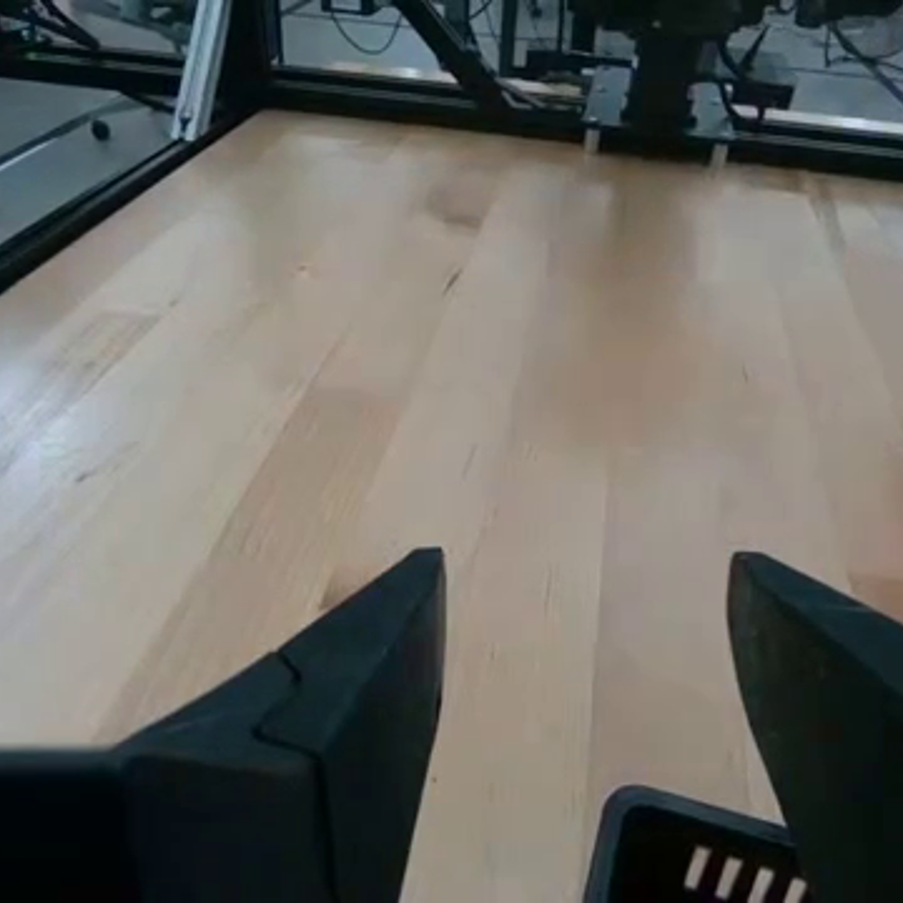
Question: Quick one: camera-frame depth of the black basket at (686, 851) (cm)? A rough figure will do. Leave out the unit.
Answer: 17

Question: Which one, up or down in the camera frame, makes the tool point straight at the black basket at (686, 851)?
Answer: down

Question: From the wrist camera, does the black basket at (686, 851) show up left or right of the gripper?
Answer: right

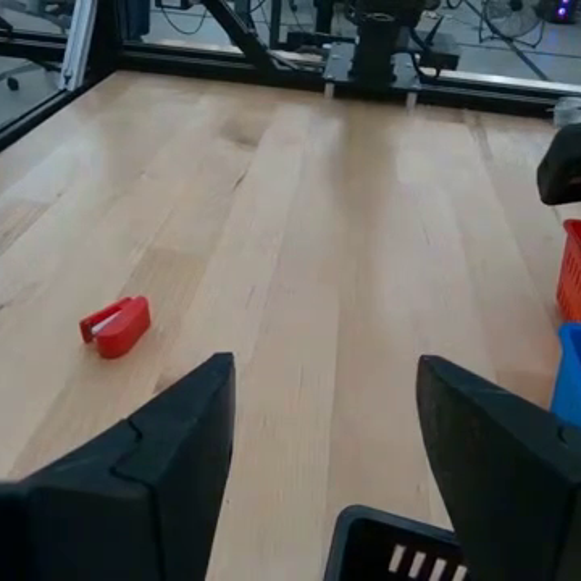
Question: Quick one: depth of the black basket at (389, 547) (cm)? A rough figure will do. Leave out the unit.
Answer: 17

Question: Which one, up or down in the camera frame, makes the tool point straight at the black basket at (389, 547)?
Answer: down

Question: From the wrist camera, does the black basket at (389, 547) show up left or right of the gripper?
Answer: right

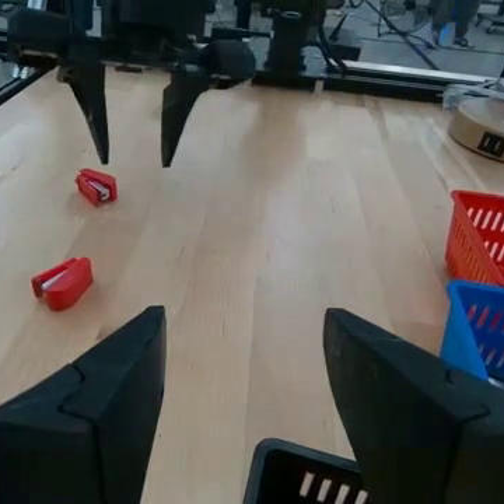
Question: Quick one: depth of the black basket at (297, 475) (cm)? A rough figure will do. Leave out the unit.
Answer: 17

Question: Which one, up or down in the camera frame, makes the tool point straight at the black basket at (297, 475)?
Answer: down

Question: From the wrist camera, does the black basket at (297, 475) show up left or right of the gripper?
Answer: right

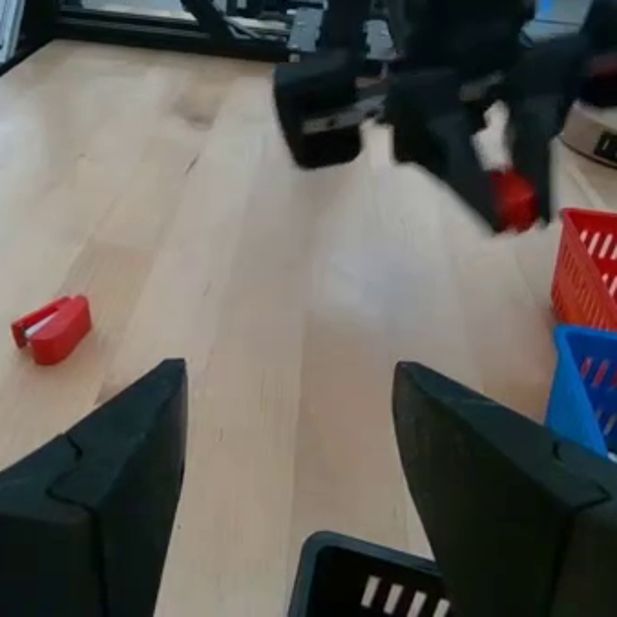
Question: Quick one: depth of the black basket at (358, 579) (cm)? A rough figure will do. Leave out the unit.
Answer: 17

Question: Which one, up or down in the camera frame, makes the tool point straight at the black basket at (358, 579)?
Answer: down

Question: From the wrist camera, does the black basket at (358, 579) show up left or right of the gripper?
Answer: right

